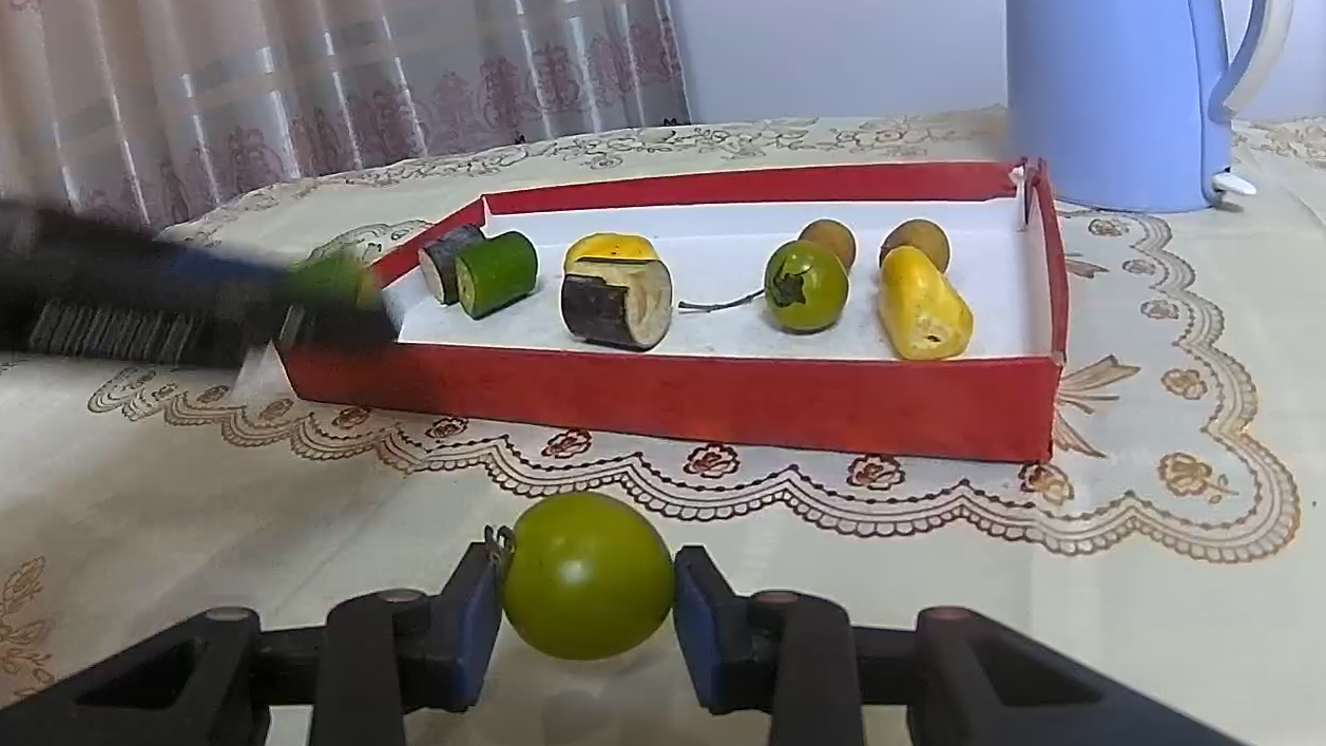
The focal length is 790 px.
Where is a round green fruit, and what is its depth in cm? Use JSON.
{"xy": [587, 593], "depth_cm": 12.6}
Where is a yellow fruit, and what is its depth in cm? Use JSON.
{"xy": [924, 319], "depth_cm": 25.2}
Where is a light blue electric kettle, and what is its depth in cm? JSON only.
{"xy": [1128, 7], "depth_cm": 30.9}
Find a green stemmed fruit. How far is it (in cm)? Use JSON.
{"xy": [808, 287], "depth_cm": 28.5}
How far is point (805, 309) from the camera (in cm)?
28.9
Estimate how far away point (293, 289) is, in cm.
18.2
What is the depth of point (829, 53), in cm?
115.9
